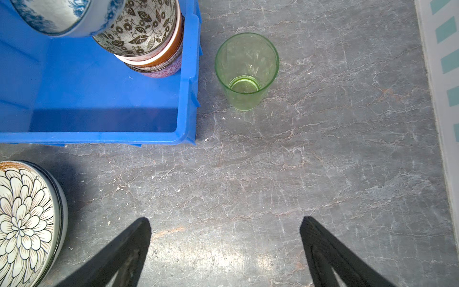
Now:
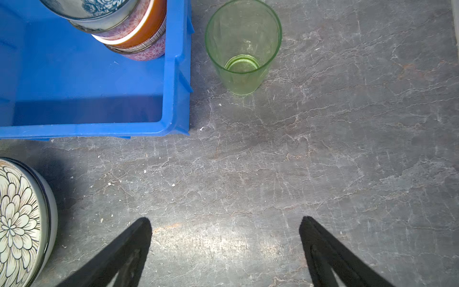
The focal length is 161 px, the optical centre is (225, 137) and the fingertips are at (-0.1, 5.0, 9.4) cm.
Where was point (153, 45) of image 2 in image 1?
[169, 66]
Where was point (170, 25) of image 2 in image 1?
[186, 52]
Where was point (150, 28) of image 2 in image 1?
[168, 53]
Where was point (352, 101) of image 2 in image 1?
[340, 119]
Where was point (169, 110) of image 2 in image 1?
[183, 122]
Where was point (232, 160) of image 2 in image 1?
[233, 168]
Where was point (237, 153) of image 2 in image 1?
[238, 162]
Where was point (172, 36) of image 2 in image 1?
[187, 61]
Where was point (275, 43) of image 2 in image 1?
[273, 69]
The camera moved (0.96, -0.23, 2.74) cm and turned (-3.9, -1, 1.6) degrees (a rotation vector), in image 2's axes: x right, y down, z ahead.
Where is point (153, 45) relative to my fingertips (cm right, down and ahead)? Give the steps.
Match in image 1: (169, 66)
Lens distortion: small
Without the rotation = (169, 66) rotated by (3.9, 1, -1.6) degrees = (168, 55)
Parallax in x = 168 - 153 = 15 px
Pixels from centre = 168 - 225 = -57 px
Depth = (focal length * move right - pixels from centre * move ahead) / parallax = (161 * 0.96 - (-57) * 2.74) / 15 = (154.56 - (-156.18)) / 15 = 310.74 / 15 = 20.7 cm
Right of the camera ~ -9.3 cm
Down from the camera ~ -11.1 cm
Offset = (right, down, depth) - fingertips = (-9.3, -11.1, 20.7) - (-0.1, 5.0, 9.4) = (-9.2, -16.1, 11.3) cm
Would closing now pinch that exact spot? no
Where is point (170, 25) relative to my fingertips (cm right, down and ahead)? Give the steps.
Match in image 1: (186, 52)
Lens distortion: small, but non-square pixels can throw off triangulation
Depth by eye ~ 17.7 cm
Right of the camera ~ -6.1 cm
Down from the camera ~ -11.5 cm
Offset = (right, down, depth) - fingertips = (-6.1, -11.5, 17.7) - (-0.1, 5.0, 9.4) = (-6.0, -16.5, 8.3) cm
Would closing now pinch that exact spot? no
